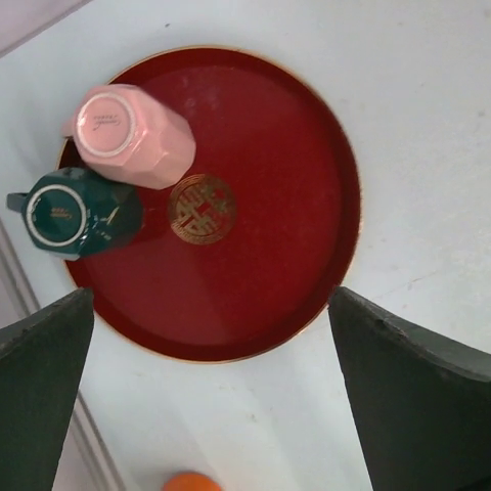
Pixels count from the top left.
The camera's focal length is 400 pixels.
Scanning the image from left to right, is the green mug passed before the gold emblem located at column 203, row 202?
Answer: Yes
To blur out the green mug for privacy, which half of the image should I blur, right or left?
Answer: Left
